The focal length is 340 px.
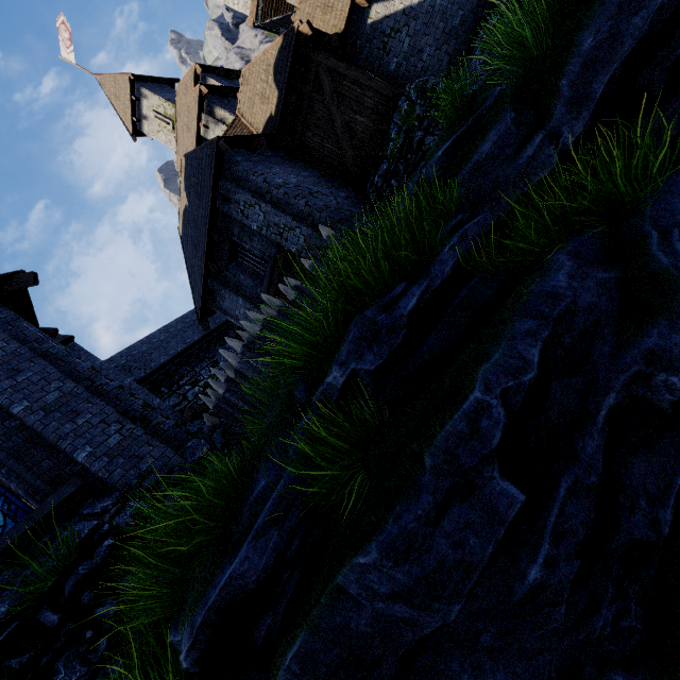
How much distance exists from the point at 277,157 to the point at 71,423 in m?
9.99

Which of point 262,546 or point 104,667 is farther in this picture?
point 104,667

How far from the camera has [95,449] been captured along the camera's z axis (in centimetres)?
599

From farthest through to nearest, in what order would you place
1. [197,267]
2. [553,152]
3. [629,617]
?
[197,267] > [553,152] > [629,617]

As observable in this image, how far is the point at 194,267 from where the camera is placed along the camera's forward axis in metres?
13.4

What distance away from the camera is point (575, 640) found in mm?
2311

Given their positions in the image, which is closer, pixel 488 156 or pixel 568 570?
pixel 568 570

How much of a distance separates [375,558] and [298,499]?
3.67 ft

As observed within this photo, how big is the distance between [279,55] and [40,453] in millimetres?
12644

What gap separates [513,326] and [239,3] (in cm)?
4615

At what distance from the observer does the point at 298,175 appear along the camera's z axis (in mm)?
11164

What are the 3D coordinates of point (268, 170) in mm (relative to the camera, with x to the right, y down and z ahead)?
(-2236, -5284, 10602)

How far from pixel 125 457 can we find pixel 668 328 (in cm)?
751

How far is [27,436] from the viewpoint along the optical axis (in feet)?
19.6

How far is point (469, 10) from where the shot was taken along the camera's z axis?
10820 millimetres

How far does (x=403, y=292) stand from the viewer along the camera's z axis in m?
3.43

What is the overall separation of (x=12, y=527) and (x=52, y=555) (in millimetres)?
986

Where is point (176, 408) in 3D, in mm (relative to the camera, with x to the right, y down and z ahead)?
(-9901, 4160, 20641)

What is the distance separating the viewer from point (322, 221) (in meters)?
10.0

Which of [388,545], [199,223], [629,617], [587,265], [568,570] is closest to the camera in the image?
[388,545]

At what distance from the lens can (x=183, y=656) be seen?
9.11ft

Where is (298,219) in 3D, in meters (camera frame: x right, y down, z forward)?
(-1.26, -3.62, 10.20)
